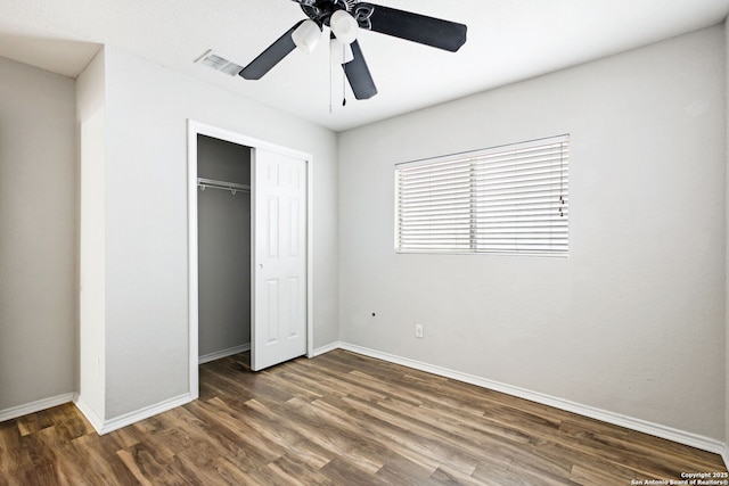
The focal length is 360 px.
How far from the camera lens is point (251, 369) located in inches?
137

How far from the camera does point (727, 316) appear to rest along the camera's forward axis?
81.4 inches

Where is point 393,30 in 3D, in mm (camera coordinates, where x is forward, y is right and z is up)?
(1574, 126, 924)

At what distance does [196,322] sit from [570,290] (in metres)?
2.85

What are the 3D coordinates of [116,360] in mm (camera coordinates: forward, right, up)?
(2420, -1652, -782)

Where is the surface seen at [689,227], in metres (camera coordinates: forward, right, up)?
(2.22, 1.99, 0.10)

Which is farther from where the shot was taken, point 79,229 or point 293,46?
point 79,229

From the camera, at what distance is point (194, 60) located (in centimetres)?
259

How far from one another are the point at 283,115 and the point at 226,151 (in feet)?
2.69

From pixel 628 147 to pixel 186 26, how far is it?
2.92 m

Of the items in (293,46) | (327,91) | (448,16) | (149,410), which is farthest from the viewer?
(327,91)

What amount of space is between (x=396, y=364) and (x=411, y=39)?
2949 mm

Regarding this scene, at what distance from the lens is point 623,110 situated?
96.0 inches

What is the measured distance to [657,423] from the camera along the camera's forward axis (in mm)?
2314

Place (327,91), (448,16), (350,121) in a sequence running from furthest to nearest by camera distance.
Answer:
(350,121) → (327,91) → (448,16)

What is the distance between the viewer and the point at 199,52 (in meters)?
2.49

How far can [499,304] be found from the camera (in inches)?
118

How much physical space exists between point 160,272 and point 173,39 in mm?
1574

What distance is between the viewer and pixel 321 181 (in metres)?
4.01

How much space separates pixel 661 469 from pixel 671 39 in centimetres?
255

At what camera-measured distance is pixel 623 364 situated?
96.1 inches

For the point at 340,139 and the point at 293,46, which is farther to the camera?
the point at 340,139

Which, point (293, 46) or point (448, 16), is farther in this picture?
point (448, 16)
